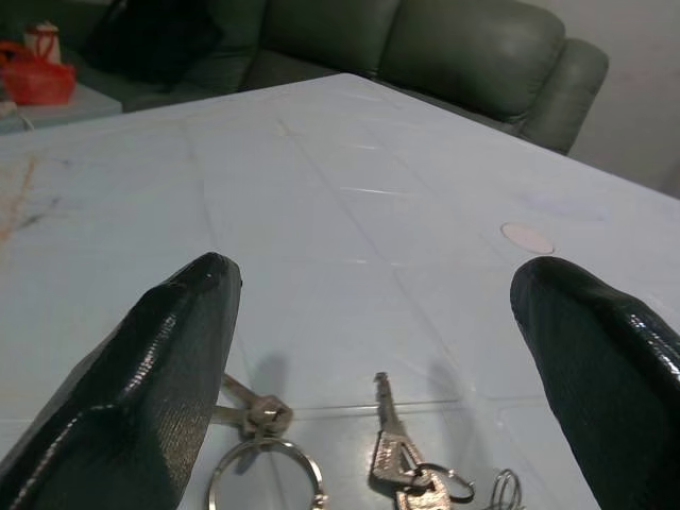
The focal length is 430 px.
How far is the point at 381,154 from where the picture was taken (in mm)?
469

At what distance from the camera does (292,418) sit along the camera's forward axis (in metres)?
0.175

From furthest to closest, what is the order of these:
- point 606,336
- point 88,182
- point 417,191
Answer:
point 417,191 > point 88,182 > point 606,336

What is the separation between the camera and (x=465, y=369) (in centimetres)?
22.2

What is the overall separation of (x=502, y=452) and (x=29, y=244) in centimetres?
25.4

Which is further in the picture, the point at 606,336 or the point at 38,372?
the point at 38,372

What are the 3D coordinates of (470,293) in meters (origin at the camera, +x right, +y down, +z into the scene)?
(0.086, 0.029, 0.282)

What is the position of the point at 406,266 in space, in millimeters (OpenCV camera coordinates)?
(46, 11, 293)

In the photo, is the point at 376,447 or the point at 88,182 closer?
the point at 376,447

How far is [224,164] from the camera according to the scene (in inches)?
14.06

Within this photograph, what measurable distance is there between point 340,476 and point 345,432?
18mm

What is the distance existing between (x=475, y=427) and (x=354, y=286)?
104 millimetres

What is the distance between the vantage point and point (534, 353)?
0.312ft

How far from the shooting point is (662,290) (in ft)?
1.155

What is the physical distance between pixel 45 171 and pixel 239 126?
0.190 m

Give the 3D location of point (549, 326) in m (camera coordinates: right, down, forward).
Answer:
(0.043, 0.016, 0.086)

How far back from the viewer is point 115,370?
0.196 ft

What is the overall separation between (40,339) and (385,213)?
24.5cm

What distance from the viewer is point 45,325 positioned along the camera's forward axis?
18.7 cm

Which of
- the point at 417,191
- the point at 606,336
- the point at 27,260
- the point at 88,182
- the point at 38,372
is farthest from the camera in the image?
the point at 417,191

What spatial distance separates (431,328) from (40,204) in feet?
0.797

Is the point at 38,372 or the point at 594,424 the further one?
the point at 38,372

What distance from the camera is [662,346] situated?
6.4 cm
